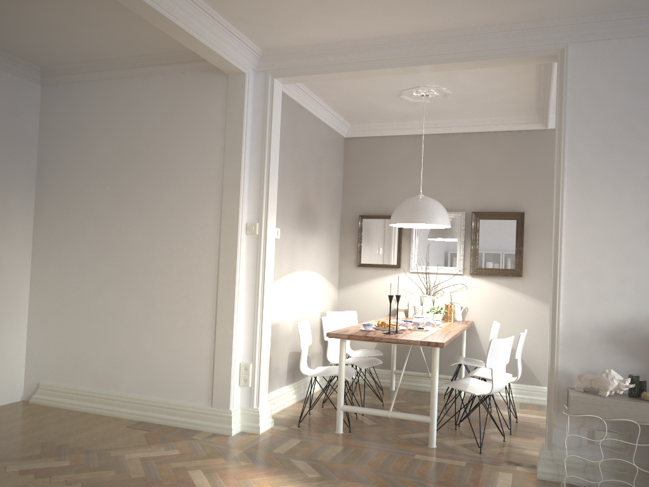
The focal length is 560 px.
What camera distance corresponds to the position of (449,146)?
5819 mm

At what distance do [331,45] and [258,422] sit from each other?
108 inches

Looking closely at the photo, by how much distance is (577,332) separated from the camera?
11.1 ft

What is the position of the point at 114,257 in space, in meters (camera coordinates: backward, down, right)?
(-4.46, 0.04, -1.67)

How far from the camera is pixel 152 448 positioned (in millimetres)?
3654

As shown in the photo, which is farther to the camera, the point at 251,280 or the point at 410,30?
the point at 251,280

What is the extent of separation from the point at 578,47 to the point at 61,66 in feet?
12.8

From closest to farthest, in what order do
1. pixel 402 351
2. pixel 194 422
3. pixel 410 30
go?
pixel 410 30 < pixel 194 422 < pixel 402 351

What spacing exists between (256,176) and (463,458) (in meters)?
2.44

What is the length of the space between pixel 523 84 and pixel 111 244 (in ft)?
11.7

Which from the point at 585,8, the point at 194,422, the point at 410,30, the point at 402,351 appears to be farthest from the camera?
the point at 402,351

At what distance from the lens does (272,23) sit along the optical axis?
3638 millimetres

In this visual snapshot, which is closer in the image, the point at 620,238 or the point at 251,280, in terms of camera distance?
the point at 620,238

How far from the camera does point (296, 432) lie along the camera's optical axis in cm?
413

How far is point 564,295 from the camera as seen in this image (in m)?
3.42

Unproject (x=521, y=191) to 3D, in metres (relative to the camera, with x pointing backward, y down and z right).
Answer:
(-5.55, -0.60, 1.95)

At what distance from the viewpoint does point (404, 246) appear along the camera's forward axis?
5940mm

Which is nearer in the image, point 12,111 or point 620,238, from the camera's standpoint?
point 620,238

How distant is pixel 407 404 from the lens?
517 cm

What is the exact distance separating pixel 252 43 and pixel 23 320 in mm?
2963

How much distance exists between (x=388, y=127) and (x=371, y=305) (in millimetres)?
1911

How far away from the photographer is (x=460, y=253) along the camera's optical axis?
5.71 metres

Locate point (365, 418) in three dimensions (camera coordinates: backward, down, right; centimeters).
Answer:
(-462, 136, 34)
